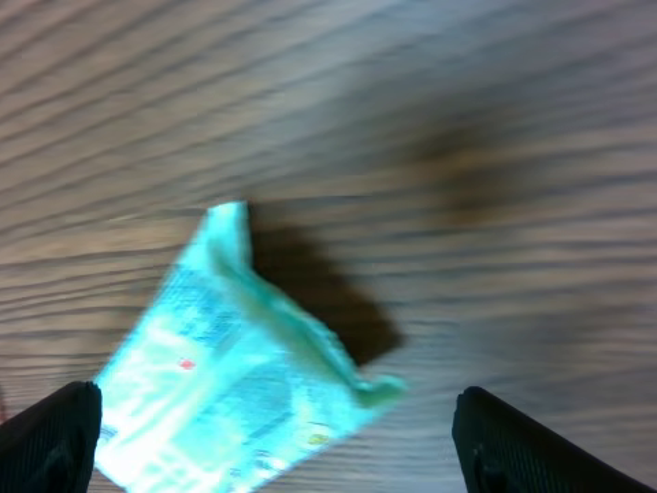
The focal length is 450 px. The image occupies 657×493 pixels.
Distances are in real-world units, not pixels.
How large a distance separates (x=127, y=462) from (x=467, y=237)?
0.141 meters

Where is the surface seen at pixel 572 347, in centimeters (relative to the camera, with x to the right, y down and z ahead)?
(7.3, 3.0, 14.1)

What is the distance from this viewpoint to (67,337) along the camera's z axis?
17.0cm

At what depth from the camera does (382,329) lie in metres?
0.149

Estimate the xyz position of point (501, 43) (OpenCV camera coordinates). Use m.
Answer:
(0.044, -0.053, 0.119)

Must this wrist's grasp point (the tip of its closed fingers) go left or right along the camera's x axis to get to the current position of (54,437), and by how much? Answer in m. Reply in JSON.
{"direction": "left", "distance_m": 0.037}

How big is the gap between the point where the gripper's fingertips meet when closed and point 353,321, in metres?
0.059

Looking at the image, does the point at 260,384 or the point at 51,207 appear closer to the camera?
the point at 260,384

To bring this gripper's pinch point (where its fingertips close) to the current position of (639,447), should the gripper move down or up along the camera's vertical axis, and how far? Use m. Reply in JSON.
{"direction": "down", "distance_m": 0.028}

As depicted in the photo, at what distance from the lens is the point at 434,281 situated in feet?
0.464

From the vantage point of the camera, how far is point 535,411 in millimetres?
150

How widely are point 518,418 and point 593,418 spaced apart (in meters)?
0.088

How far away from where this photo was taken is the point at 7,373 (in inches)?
7.15

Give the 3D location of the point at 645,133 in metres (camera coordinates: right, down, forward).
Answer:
(0.080, -0.029, 0.122)

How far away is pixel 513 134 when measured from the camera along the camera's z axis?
0.126m

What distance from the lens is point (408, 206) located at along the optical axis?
0.136m

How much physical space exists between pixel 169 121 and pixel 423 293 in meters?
0.098

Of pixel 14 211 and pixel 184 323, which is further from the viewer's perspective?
pixel 14 211

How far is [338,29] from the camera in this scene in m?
0.123

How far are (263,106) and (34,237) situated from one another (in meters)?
0.104

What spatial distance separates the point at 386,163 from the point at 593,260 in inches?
2.52

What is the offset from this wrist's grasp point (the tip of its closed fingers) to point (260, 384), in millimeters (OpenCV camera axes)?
(-10, 7, 38)

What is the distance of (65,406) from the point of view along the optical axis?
7.7 cm

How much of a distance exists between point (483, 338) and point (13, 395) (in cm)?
19.8

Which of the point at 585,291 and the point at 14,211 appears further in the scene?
the point at 14,211
